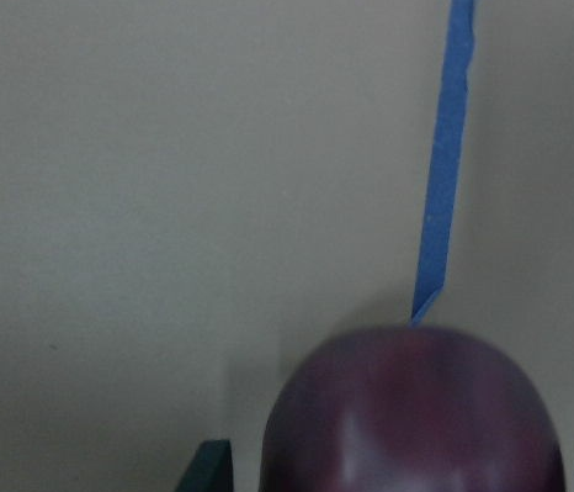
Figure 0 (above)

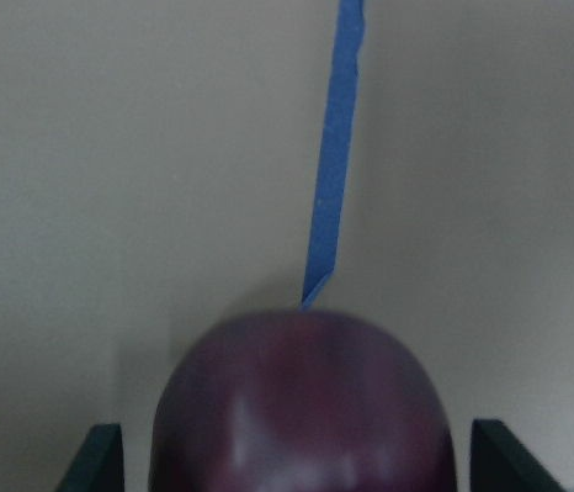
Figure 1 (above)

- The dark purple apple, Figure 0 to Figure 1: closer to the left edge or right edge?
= left edge
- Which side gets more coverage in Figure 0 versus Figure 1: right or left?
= left
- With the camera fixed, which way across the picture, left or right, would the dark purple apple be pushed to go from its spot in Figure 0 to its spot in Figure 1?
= left
